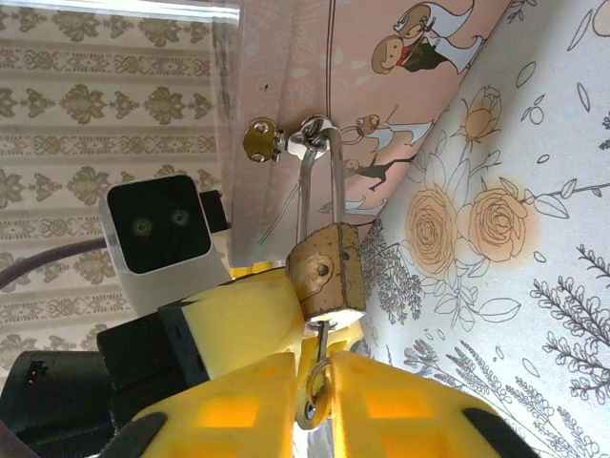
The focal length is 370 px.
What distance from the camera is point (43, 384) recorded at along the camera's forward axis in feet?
0.614

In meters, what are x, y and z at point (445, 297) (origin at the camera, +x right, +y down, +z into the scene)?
(0.060, 0.030, 0.162)

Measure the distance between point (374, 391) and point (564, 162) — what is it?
8.5cm

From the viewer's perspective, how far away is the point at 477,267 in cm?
14.2

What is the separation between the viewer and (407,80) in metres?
0.137

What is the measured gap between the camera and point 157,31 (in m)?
0.670

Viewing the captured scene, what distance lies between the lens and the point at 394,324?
0.209m

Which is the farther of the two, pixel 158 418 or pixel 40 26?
pixel 40 26

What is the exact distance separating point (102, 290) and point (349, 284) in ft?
2.261

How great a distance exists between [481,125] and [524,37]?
30mm

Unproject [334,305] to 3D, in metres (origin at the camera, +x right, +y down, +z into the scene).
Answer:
(0.007, 0.020, 0.098)

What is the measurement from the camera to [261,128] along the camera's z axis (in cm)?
13.6

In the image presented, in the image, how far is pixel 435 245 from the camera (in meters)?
0.167

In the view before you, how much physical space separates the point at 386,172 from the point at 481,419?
0.451 feet

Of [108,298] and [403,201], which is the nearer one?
[403,201]

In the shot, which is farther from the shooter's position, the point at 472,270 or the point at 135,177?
the point at 135,177

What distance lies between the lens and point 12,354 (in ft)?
2.073
